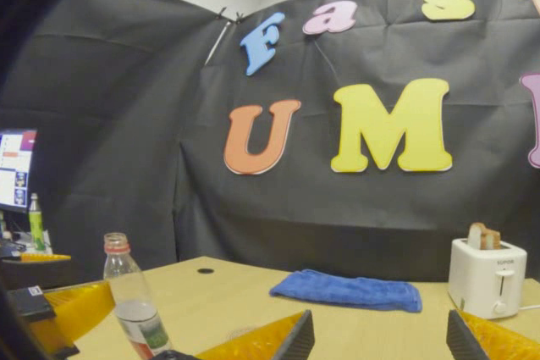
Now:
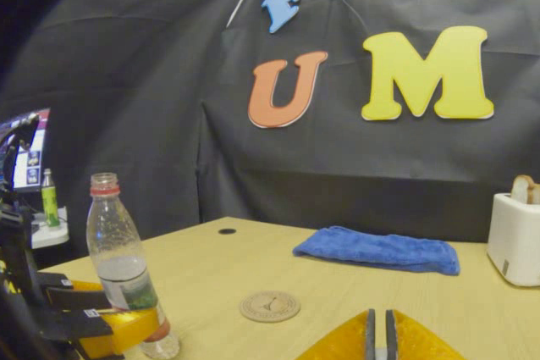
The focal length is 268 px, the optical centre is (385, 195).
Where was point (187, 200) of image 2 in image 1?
[164, 237]
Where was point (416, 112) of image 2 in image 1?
[381, 165]
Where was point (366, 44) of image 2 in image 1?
[336, 96]
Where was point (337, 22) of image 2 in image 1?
[310, 69]
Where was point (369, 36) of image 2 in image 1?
[339, 86]
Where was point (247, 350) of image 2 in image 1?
out of view
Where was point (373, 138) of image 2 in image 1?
[342, 189]
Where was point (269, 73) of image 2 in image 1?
[245, 118]
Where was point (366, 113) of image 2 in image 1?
[334, 165]
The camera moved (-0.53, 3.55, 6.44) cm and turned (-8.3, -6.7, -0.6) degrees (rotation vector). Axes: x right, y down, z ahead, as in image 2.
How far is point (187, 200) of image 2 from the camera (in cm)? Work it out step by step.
In image 1: (164, 237)
Lens distortion: too large to triangulate
Depth ≈ 82.6 cm
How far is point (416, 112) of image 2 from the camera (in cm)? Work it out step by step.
In image 1: (381, 165)
Lens distortion: too large to triangulate
Depth ≈ 66.3 cm
